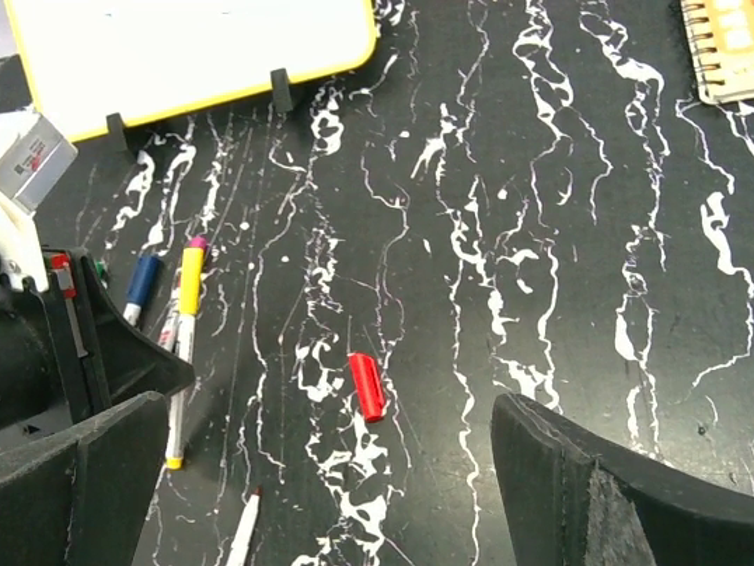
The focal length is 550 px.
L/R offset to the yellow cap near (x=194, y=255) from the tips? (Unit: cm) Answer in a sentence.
For the fingers to line up with the yellow cap near (x=194, y=255), the hand should shift 11.0 centimeters left.

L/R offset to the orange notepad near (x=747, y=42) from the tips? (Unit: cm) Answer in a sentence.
For the fingers to line up with the orange notepad near (x=747, y=42), the hand should shift 24.9 centimeters right.

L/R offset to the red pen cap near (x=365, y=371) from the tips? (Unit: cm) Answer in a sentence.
For the fingers to line up with the red pen cap near (x=365, y=371), the hand should shift 1.4 centimeters right.

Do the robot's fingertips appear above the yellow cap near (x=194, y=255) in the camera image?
No.

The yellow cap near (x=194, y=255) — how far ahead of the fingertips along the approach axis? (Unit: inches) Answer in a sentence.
The gripper's remaining advance to be level with the yellow cap near (x=194, y=255) is 9.0 inches.

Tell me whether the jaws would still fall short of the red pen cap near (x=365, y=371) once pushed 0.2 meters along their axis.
No

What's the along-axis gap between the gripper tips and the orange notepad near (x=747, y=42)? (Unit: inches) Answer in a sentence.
For the fingertips to be even with the orange notepad near (x=747, y=42), the arm must advance 10.4 inches.

